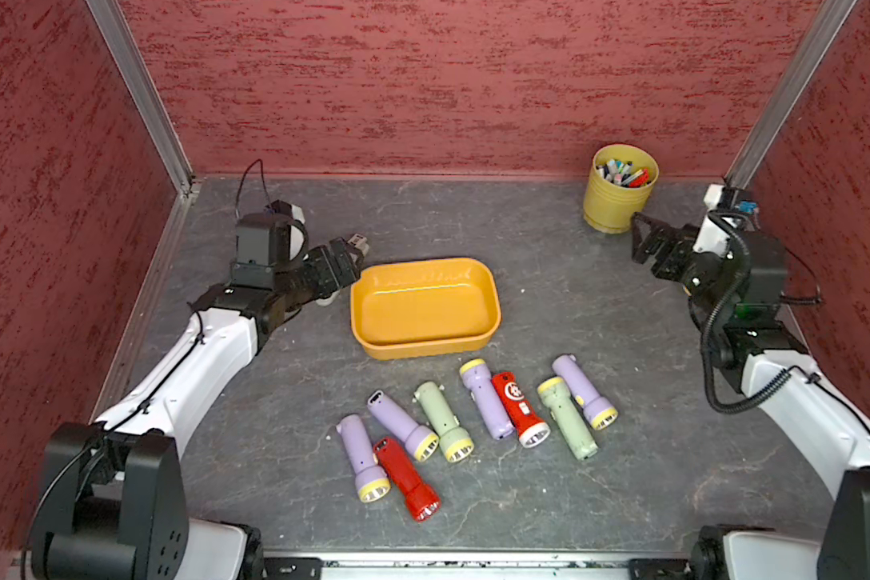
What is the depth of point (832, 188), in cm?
98.6
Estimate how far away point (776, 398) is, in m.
0.547
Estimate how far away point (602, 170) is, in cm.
109.3
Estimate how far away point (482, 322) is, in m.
1.019
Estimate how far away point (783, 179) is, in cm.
112.3
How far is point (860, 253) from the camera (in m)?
0.918
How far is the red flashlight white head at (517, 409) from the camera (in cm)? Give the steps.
Real size ≈ 12.6 cm
Opposite edges: (492, 374), (542, 444)
Size in pixels = sqrt((542 - 492)^2 + (444 - 374)^2) = 86 px
Focal length ≈ 580 px
Depth = focal length * real size / size in pixels = 580 * 12.6 / 86 = 85.0 cm
